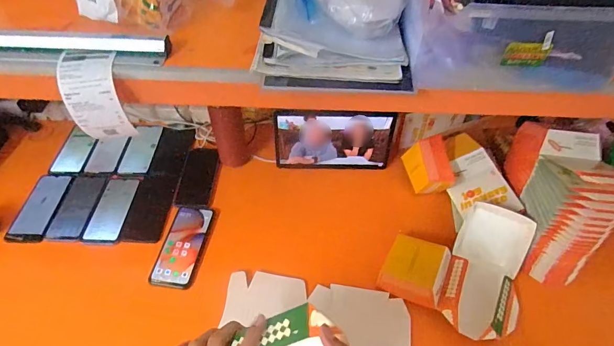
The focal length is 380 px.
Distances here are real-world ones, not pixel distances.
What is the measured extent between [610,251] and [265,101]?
3.096 feet

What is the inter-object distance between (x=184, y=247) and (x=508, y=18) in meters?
0.632

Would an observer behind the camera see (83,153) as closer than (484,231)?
No

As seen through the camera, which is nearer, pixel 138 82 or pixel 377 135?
pixel 138 82

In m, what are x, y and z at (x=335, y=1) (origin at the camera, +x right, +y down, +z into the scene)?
(0.038, -0.229, 0.506)

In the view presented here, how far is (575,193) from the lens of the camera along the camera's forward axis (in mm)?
590

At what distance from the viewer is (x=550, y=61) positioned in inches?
18.45

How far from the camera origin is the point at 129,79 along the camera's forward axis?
1.780 feet

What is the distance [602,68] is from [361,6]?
31.0 cm

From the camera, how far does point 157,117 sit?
3.014 ft

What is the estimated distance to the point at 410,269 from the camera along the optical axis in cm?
65.5

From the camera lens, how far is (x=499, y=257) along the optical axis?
67.5 cm

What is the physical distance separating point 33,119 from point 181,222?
48.7cm

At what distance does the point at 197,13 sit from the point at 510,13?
472 mm

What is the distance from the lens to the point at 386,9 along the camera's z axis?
502 mm

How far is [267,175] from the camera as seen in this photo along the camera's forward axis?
0.863 metres

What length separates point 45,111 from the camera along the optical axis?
2.975ft

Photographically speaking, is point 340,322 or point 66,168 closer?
point 340,322

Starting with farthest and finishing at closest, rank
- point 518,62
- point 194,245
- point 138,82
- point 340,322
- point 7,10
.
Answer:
point 7,10
point 194,245
point 340,322
point 138,82
point 518,62

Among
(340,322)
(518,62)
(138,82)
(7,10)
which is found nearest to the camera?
(518,62)

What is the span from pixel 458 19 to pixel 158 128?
0.714 metres

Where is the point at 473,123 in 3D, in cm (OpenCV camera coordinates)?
(36.6, -10.8, 83.2)

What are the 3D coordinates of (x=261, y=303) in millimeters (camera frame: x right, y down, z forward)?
(-81, 232, 672)
